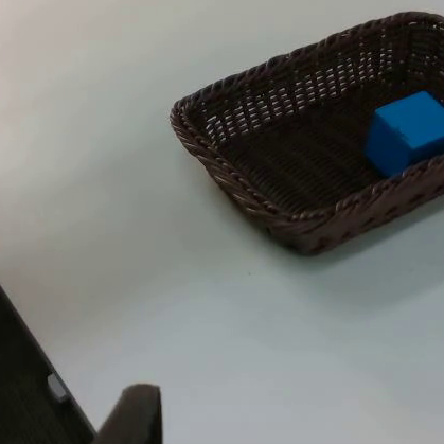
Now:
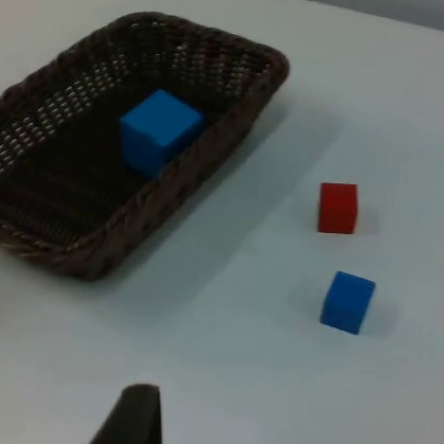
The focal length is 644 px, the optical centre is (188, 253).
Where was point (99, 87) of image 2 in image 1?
[358, 76]
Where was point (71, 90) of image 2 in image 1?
[331, 72]
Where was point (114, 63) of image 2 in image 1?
[381, 56]
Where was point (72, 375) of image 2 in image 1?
[260, 334]
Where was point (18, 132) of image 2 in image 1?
[271, 100]
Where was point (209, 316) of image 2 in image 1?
[407, 325]
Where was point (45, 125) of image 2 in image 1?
[297, 99]
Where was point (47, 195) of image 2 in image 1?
[280, 165]
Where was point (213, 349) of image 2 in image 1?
[403, 357]
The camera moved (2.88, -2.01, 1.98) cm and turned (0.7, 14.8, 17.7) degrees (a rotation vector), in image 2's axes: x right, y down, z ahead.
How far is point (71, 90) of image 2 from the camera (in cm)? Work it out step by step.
Same point in image 1: (331, 72)
Lens distortion: small
Without the rotation = (331, 72) rotated by (-0.7, -14.8, -17.7) degrees = (105, 74)
Disparity in x = 105 − 71 = 34 px
Pixels from centre = 105 − 188 = -83 px
Depth = (focal length × move right − pixels from centre × move ahead) ÷ disparity = (644 × 2.88 − (-83) × 1.98) ÷ 34 = (1854.72 − (-164.34)) ÷ 34 = 2019.06 ÷ 34 = 59.4 cm
